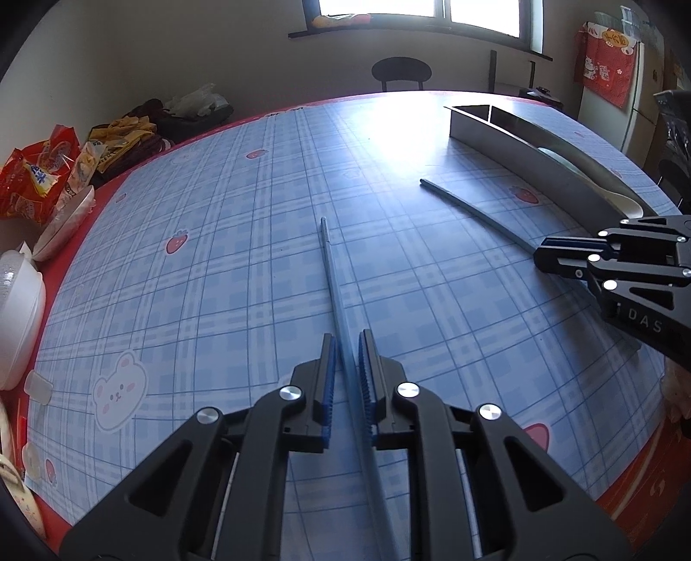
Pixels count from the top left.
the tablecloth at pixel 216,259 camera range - 18.4 centimeters
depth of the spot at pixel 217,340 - 14.0 centimeters
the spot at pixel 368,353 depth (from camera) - 9.5 centimeters
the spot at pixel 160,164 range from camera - 37.2 centimeters
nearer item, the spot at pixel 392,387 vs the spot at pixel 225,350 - the spot at pixel 392,387
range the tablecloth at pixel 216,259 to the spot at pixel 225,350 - 7.8 centimeters
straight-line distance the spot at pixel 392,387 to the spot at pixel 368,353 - 2.0 centimeters
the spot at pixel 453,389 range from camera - 11.0 centimeters
